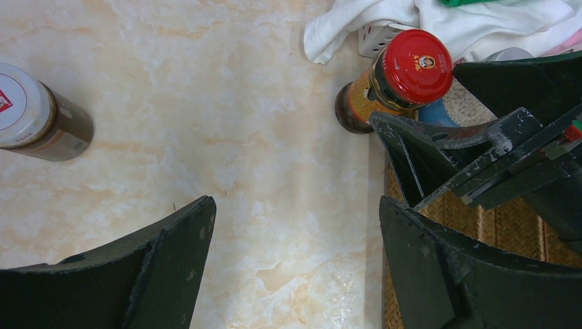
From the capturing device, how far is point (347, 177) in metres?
0.368

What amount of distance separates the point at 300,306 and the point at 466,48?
32.3 cm

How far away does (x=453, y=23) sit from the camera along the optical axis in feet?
0.996

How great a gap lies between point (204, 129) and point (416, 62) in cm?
22.8

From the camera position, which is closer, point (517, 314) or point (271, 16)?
point (517, 314)

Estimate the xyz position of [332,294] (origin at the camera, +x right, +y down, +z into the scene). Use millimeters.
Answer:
(43, 152, 345)

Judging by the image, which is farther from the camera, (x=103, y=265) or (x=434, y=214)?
(x=434, y=214)

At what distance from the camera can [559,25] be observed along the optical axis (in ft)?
1.011

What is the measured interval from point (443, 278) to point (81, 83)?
37.3 centimetres

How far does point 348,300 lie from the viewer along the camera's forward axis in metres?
0.348

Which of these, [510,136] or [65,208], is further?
[65,208]

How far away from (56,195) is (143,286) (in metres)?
0.292

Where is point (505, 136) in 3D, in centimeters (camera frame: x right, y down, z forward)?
(8.5, -1.2, 12.0)

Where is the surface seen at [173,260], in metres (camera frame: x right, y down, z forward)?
(-0.041, 0.032, 0.098)

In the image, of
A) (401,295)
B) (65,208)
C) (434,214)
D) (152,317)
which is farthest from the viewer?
(434,214)

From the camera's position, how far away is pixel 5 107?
8.30 inches

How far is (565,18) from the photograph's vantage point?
0.295 m

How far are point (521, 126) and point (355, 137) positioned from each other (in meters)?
0.258

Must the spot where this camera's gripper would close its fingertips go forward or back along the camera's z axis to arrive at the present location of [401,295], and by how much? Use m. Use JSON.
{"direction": "back", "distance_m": 0.032}

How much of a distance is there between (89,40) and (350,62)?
305mm

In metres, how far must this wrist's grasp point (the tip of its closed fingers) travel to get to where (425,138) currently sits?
0.084

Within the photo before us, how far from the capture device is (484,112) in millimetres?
275

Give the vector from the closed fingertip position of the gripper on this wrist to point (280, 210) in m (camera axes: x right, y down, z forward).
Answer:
(-0.018, 0.033, 0.195)

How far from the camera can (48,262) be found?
11.21 inches

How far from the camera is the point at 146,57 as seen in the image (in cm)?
33.1

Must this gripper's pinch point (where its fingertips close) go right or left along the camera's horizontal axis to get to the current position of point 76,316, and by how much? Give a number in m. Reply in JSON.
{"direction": "left", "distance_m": 0.043}

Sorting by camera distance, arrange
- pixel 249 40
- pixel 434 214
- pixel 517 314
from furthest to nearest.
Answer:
pixel 434 214 > pixel 249 40 > pixel 517 314
